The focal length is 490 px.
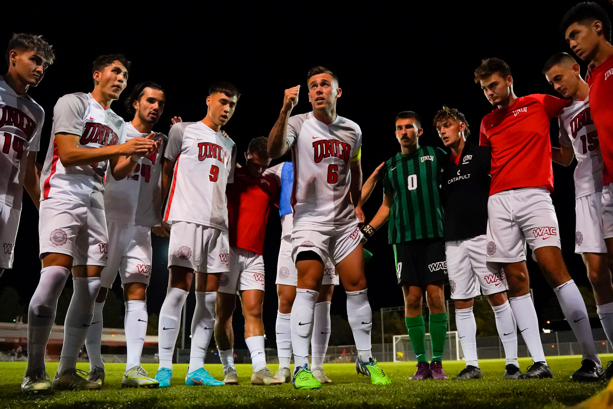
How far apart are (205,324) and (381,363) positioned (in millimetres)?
26196

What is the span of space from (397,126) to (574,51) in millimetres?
2866

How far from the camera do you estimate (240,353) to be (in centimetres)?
4464

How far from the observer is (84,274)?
15.7 feet

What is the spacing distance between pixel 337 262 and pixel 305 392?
4.95 ft

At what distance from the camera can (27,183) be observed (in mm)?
4894

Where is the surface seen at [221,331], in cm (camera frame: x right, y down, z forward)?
(-105, 157, 621)

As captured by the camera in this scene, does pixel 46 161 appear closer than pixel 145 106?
Yes

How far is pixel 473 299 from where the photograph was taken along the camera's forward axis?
20.6 ft

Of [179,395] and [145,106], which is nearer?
[179,395]

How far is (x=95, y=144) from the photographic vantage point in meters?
5.16

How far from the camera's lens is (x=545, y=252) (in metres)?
4.58

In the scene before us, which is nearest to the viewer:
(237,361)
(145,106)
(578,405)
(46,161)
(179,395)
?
(578,405)

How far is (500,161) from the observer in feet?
16.7

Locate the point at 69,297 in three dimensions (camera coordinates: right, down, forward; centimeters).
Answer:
(-2730, 1066, 5822)

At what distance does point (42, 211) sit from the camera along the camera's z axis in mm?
4438

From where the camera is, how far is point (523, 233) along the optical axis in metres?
4.79

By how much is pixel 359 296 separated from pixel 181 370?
9.48 m

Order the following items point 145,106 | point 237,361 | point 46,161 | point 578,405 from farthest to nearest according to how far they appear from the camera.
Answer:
point 237,361 → point 145,106 → point 46,161 → point 578,405

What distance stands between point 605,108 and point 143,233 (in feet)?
15.9

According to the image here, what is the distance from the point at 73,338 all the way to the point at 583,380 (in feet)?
14.8

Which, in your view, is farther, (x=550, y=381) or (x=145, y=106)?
(x=145, y=106)

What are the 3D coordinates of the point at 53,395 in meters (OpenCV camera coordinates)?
(-1.82, 1.37, 3.67)
